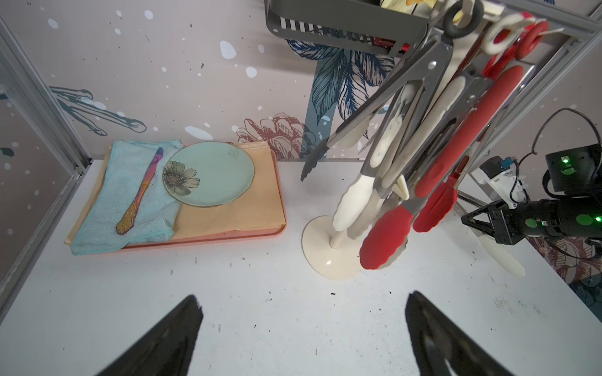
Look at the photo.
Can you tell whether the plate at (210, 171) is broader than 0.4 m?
No
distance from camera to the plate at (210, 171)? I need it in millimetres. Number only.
510
